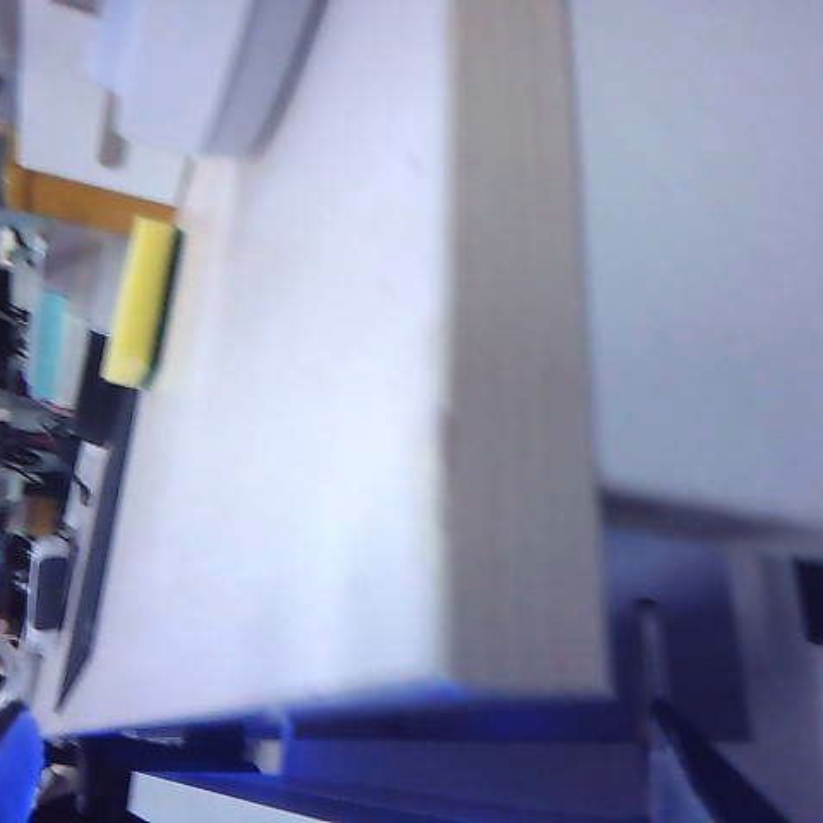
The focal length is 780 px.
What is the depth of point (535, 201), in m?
0.110
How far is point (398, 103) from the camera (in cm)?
14.2
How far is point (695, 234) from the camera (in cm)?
11.3
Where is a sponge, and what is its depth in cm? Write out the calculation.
Pixel: (153, 240)
Opposite edges: (123, 384), (160, 221)
Span in pixels = √((160 - 123)² + (384 - 221)²) = 167 px
Real span ≈ 11.2 cm
Depth = focal length × real span / span in pixels = 780 × 11.2 / 167 = 52.3 cm
